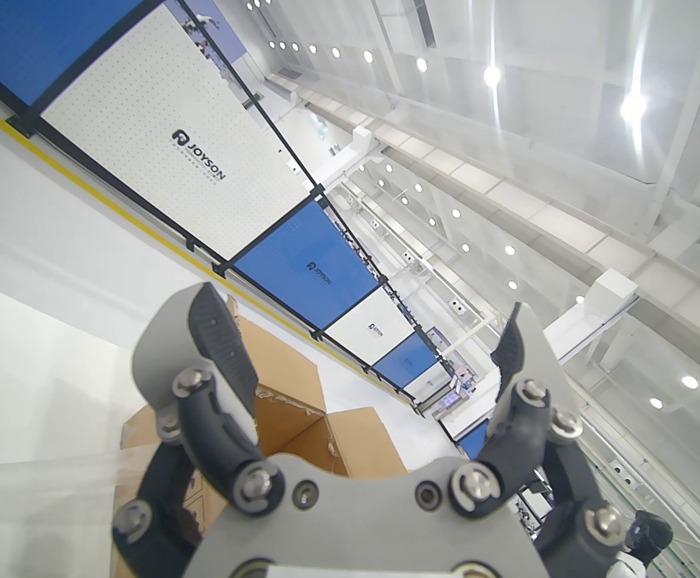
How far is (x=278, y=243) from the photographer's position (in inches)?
109.30

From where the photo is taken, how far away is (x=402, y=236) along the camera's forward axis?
9.964 m

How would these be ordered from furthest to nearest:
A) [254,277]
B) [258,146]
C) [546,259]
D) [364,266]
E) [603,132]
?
[546,259], [603,132], [364,266], [254,277], [258,146]

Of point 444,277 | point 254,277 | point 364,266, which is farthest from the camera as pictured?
point 444,277

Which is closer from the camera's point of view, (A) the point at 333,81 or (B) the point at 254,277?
(B) the point at 254,277

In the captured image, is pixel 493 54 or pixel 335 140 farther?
pixel 335 140

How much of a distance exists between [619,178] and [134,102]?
9864mm

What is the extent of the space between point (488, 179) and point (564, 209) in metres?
2.384

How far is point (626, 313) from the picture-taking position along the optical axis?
23.046 feet

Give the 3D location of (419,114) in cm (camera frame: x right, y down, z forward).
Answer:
(231.5, -587.3, 957.9)

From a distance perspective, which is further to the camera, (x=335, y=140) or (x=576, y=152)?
(x=335, y=140)

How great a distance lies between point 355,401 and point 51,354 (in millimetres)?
3401

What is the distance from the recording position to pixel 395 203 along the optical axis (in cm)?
1062.2

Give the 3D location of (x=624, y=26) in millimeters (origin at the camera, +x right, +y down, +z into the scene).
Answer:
(5286, -5123, 4665)

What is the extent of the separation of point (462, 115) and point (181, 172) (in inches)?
367.51

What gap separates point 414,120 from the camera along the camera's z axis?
31.990 feet

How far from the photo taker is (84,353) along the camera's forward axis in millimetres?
439

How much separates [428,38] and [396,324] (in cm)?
827.7

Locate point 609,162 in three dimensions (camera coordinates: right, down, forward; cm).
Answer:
(667.1, -329.1, 682.1)

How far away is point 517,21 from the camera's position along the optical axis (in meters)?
6.000

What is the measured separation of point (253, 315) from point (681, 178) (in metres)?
10.250

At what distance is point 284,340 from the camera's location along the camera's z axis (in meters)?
2.939

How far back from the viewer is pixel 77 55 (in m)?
1.509
